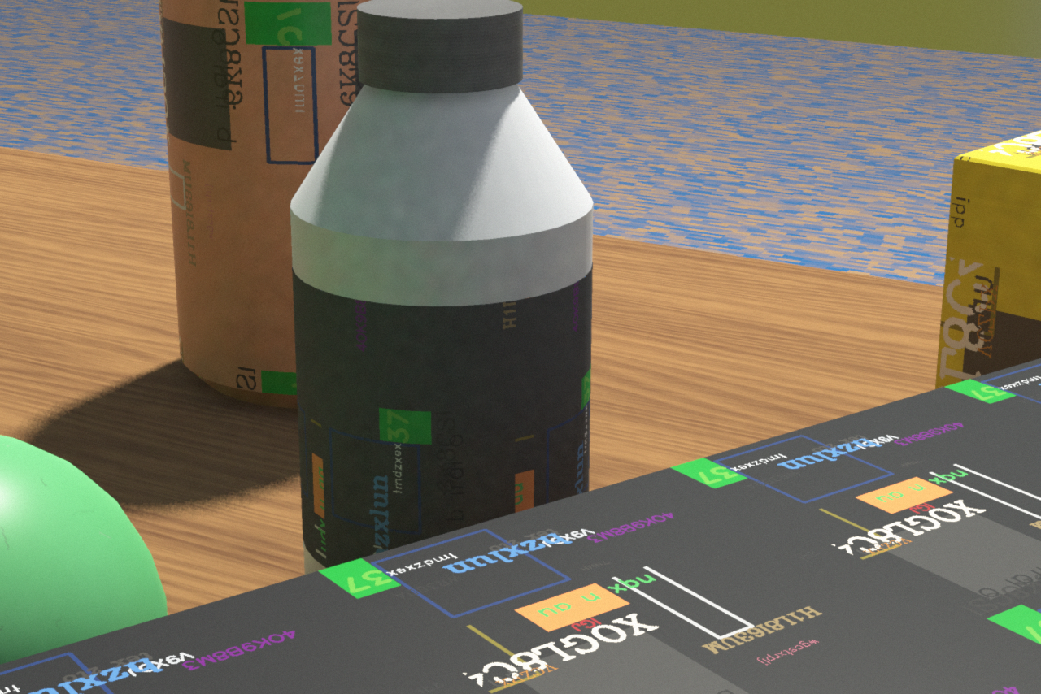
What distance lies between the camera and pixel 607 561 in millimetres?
252

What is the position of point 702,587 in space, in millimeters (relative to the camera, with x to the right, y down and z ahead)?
(25, 33, 244)

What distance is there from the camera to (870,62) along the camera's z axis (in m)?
4.75

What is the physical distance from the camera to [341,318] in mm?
322

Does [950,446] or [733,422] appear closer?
[950,446]

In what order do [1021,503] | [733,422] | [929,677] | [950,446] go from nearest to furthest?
[929,677]
[1021,503]
[950,446]
[733,422]

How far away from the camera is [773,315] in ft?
1.78

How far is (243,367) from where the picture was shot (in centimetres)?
46.0

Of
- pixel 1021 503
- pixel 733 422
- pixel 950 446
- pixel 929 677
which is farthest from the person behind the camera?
pixel 733 422

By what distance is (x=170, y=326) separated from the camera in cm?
53.1

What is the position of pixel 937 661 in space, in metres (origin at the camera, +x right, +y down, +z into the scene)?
(0.052, 0.039, 0.225)

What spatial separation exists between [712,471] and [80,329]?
0.29 meters

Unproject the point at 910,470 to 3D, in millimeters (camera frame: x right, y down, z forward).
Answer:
(61, 19, 283)

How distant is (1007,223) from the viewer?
45.2 centimetres

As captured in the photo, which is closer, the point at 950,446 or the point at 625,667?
the point at 625,667

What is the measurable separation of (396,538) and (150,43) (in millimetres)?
4875

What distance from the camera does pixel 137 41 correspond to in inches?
199.16

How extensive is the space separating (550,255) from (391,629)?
10.5 cm

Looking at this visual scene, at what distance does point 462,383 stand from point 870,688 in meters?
0.12

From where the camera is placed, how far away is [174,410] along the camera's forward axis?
46.5 cm

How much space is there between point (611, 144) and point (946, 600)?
3.60 m

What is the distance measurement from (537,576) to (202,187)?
0.23 m
